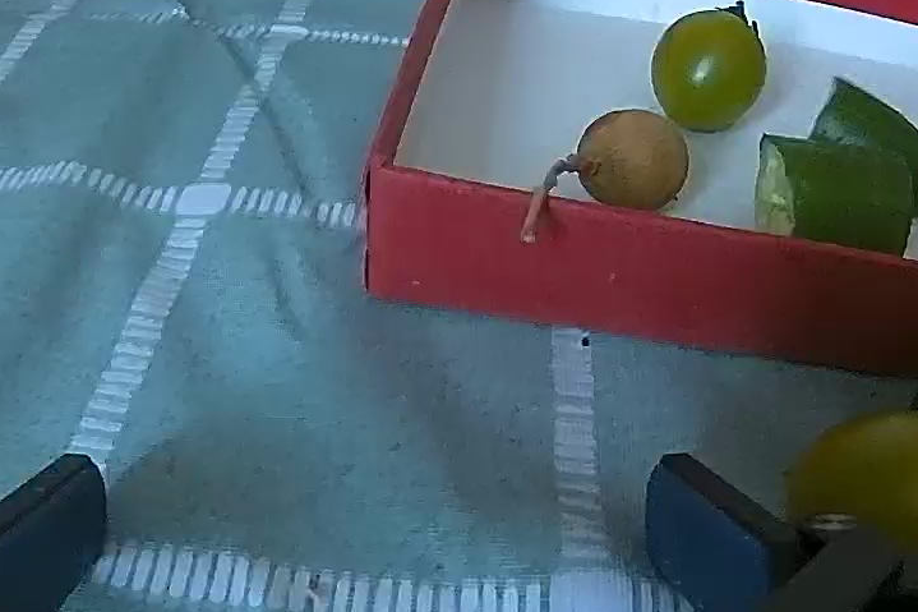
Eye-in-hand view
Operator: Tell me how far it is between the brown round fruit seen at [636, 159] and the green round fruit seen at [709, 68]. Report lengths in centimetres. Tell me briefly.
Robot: Straight line: 5.3 cm.
